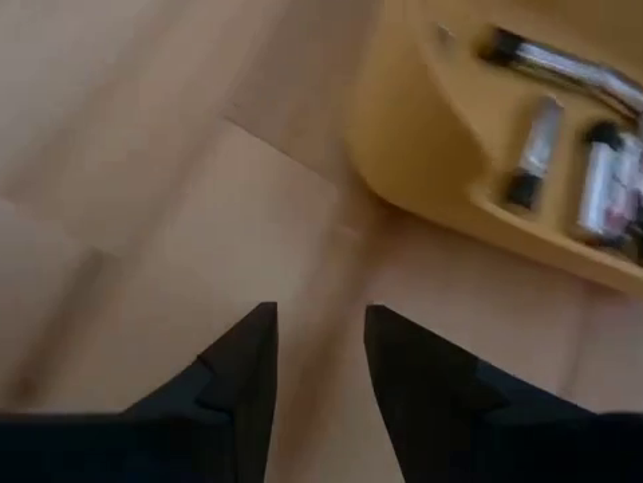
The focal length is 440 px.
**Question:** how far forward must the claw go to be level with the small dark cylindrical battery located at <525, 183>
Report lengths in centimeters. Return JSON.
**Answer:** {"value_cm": 3.6}

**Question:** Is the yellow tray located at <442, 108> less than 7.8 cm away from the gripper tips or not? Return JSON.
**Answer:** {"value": true}

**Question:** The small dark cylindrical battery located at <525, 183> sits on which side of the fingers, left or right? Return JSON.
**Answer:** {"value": "right"}

